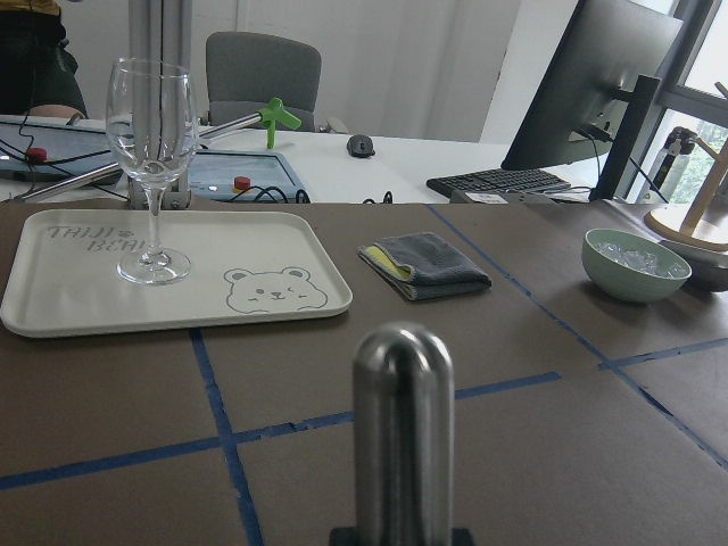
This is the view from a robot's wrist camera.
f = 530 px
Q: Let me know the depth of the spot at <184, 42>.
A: Approx. 0.568 m.
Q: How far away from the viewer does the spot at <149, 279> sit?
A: Approx. 0.517 m.
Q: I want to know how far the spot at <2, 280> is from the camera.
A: Approx. 0.479 m.
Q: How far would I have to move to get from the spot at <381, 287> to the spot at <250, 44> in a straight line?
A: Approx. 1.835 m.
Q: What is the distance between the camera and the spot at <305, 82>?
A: Approx. 2.225 m.
